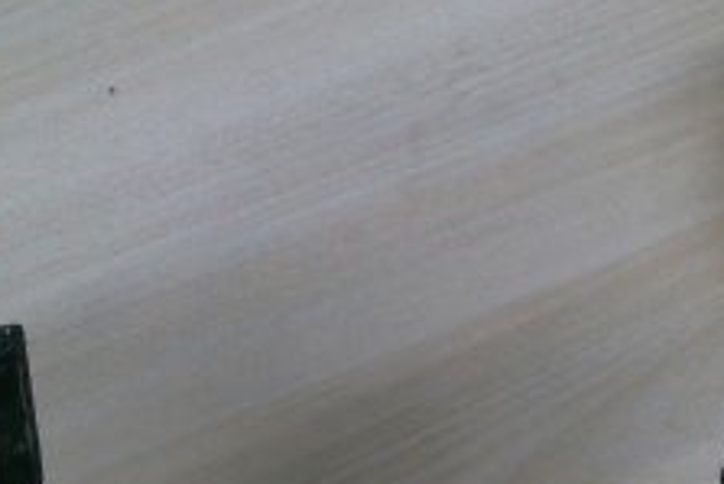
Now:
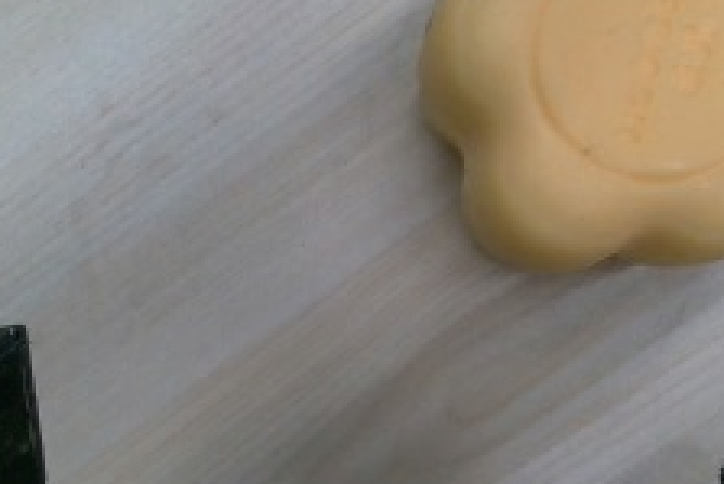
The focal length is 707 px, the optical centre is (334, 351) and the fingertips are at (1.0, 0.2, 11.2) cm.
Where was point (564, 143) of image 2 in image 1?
out of view
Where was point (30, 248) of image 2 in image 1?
[365, 154]
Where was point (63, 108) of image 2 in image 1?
[422, 43]
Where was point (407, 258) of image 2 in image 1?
[710, 239]
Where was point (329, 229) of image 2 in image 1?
[643, 198]
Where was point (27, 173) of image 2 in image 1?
[378, 89]
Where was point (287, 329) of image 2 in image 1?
[589, 279]
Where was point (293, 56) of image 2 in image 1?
[636, 47]
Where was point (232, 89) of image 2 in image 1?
[576, 62]
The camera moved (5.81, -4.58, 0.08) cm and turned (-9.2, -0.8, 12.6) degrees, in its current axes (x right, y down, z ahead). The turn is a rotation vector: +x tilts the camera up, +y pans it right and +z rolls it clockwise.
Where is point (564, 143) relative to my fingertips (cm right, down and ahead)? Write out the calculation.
Same point in image 1: out of view, so can't triangulate
Estimated depth ≈ 10.5 cm
Right of the camera = (x - centre x) × depth / focal length = (564 - 334) × 10.5 / 707 = 3.4 cm
Down from the camera = (y - centre y) × depth / focal length = (143 - 351) × 10.5 / 707 = -3.1 cm
Offset = (right, down, depth) - fingertips = (3.4, -3.1, 10.5) - (1.0, 0.2, 11.2) = (2.4, -3.3, -0.7) cm
Would the fingertips close on that exact spot? no
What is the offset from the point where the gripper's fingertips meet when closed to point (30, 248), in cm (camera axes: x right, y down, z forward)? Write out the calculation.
Same point in image 1: (365, 154)
Lens distortion: small
With the camera's turn undone = (365, 154) rotated by (9.2, 0.8, -12.6) degrees = (318, 22)
Parallax in x = 318 - 30 = 288 px
Pixels from centre = 318 - 334 = -16 px
Depth = (focal length × move right - pixels from centre × move ahead) / parallax = (707 × 5.81 - (-16) × 0.08) / 288 = (4107.67 - (-1.28)) / 288 = 4108.95 / 288 = 14.3 cm
Right of the camera = (x - centre x) × depth / focal length = (30 - 334) × 14.3 / 707 = -6.1 cm
Down from the camera = (y - centre y) × depth / focal length = (248 - 351) × 14.3 / 707 = -2.1 cm
Offset = (right, down, depth) - fingertips = (-6.1, -2.1, 14.3) - (1.0, 0.2, 11.2) = (-7.1, -2.3, 3.1) cm
Would the fingertips close on that exact spot? no
